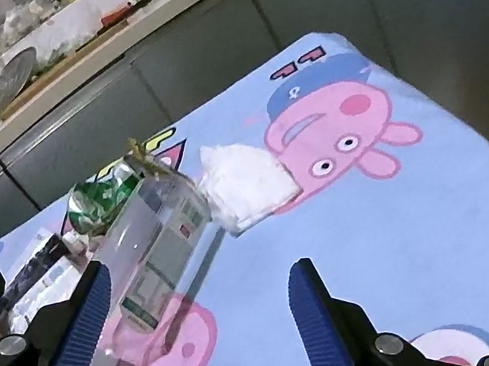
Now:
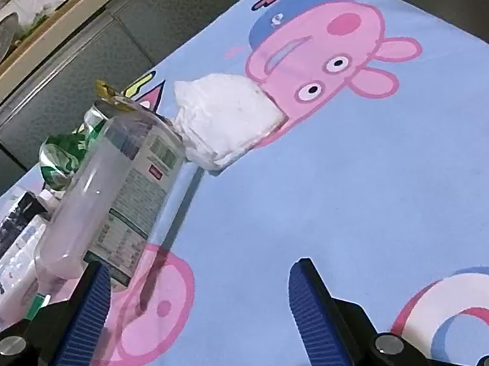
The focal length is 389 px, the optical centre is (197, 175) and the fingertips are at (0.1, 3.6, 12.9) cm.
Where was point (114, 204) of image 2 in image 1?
[150, 258]
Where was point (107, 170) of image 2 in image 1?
[140, 225]
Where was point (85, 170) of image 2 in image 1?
[118, 223]
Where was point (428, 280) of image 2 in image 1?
[415, 333]
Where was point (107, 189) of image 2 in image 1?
[142, 244]
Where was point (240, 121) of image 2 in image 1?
[260, 190]
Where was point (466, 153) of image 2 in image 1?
[452, 231]
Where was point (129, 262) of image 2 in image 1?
[159, 308]
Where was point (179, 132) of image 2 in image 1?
[204, 194]
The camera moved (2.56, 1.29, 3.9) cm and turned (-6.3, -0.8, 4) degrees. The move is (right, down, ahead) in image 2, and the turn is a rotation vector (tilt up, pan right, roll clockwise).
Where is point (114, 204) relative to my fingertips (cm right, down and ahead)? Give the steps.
Same point in image 1: (150, 258)
Lens distortion: small
With the camera's turn undone = (150, 258) rotated by (6.3, 0.8, -4) degrees = (161, 217)
Shift in x = 161 - 114 = 47 px
Pixels from centre = 161 - 197 = -36 px
Depth = (focal length * move right - pixels from centre * move ahead) / shift = (389 * 2.56 - (-36) * 3.9) / 47 = (995.84 - (-140.4)) / 47 = 1136.24 / 47 = 24.2 cm
Right of the camera = (x - centre x) * depth / focal length = (114 - 197) * 24.2 / 389 = -5.2 cm
Down from the camera = (y - centre y) * depth / focal length = (204 - 175) * 24.2 / 389 = 1.8 cm
Offset = (right, down, depth) - fingertips = (-5.2, 1.8, 24.2) - (0.1, 3.6, 12.9) = (-5.3, -1.8, 11.3) cm
If I closed now, would that point be between the fingertips? no
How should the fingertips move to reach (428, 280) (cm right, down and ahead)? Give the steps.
Same point in image 1: (415, 333)
Lens distortion: too large to triangulate
Depth by eye ~ 14.9 cm
Right of the camera ~ 10.5 cm
Down from the camera ~ 4.8 cm
Offset = (right, down, depth) - fingertips = (10.5, 4.8, 14.9) - (0.1, 3.6, 12.9) = (10.4, 1.2, 2.0) cm
If I closed now, would that point be between the fingertips? no
